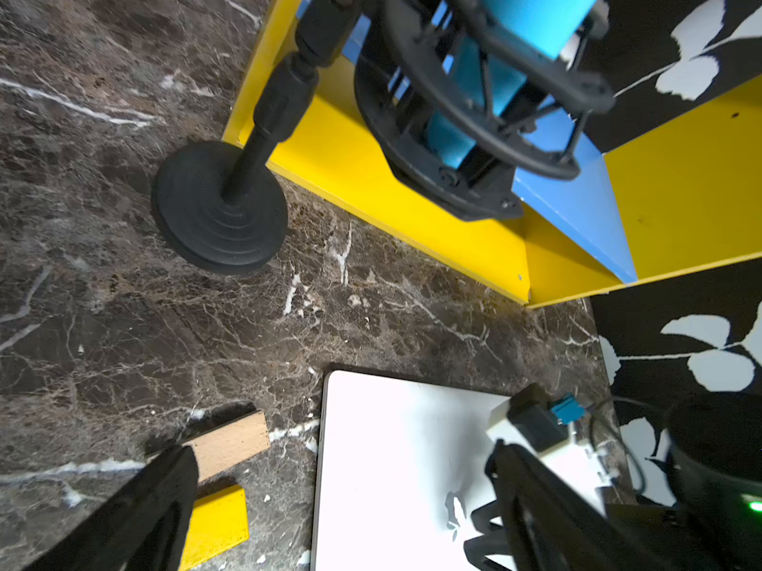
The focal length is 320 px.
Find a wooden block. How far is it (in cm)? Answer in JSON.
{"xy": [235, 441], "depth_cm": 21.8}
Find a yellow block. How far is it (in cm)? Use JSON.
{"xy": [219, 528], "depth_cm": 19.9}
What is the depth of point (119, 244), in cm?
22.3
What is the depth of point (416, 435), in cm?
32.1
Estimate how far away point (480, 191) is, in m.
0.118
